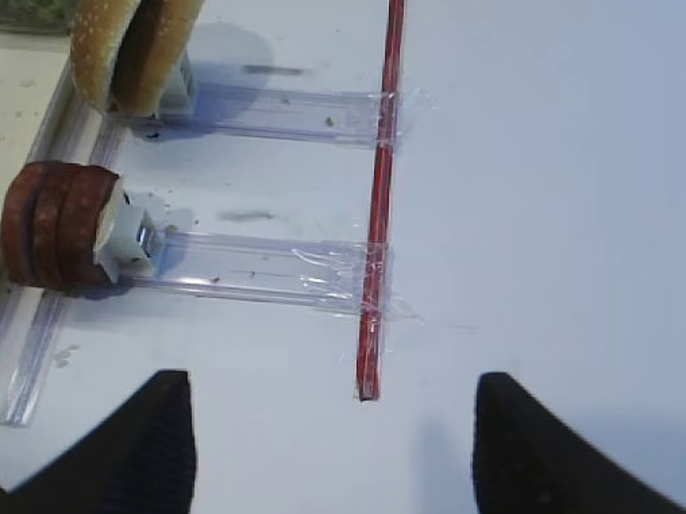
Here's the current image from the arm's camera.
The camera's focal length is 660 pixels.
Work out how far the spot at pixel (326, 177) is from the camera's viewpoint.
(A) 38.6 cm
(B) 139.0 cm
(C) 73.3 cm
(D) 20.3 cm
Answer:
A
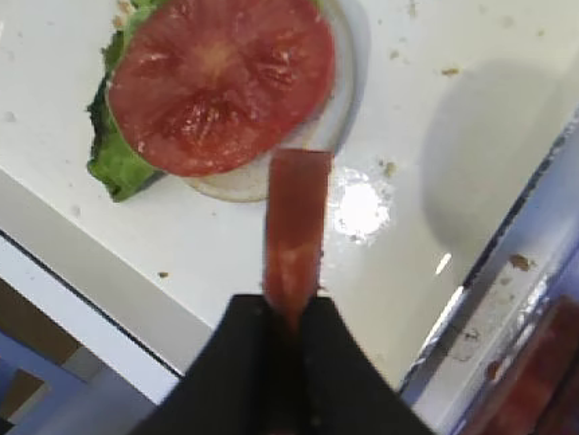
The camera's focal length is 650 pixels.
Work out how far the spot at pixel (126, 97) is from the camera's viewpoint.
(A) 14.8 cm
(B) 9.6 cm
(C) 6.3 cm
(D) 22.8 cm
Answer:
D
